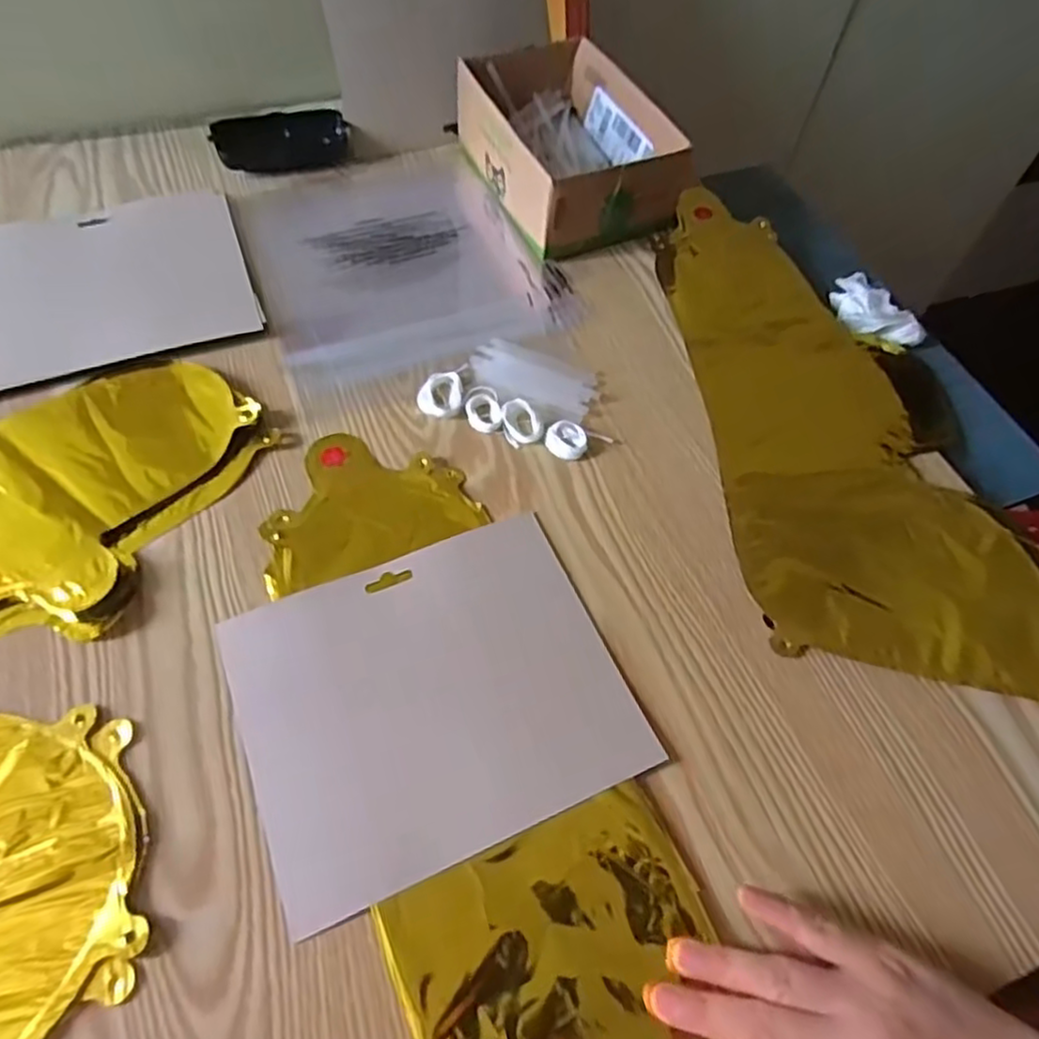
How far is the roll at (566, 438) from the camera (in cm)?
45.6
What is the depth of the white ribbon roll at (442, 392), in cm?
47.0
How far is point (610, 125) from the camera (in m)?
0.545
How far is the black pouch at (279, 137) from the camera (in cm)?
59.9
